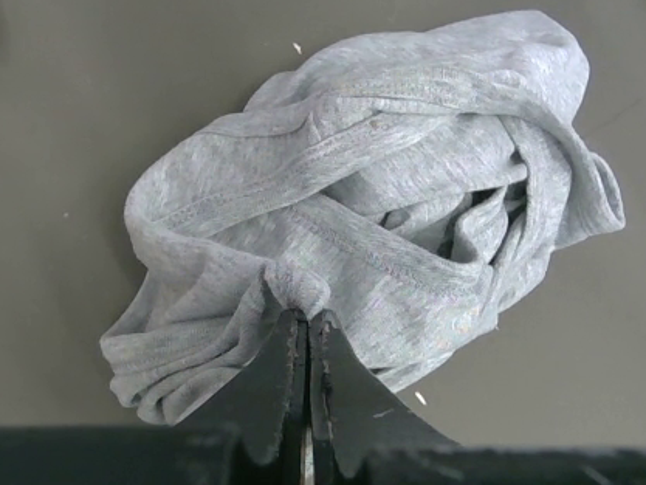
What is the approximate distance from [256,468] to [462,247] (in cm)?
19.3

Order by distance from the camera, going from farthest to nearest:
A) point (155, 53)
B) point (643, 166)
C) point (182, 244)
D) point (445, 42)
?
point (643, 166) → point (445, 42) → point (155, 53) → point (182, 244)

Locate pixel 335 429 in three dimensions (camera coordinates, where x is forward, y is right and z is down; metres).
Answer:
(0.077, 0.002, 0.024)

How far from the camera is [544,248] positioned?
27.0 cm

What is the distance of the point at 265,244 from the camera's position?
21.2 cm

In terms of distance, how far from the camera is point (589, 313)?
0.358 meters

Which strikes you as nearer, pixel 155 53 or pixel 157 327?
pixel 157 327

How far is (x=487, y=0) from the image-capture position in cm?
38.4

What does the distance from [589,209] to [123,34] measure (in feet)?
0.730

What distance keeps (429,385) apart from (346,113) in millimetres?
149

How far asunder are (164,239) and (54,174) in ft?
0.253

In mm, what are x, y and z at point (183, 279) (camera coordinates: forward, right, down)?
(196, -46, 12)

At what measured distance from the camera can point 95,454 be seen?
33 mm

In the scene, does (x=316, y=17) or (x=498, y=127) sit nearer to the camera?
(x=498, y=127)

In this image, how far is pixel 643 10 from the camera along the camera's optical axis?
1.501 ft

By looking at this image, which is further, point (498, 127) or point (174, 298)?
point (498, 127)

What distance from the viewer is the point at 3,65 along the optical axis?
0.806 ft

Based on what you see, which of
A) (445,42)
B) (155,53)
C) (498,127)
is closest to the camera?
(498,127)

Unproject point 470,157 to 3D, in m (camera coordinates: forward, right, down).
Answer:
(0.230, 0.055, -0.032)

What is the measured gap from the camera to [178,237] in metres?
0.201

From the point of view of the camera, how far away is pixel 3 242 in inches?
9.06

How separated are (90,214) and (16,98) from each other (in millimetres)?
57

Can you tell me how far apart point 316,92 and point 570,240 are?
0.141 m
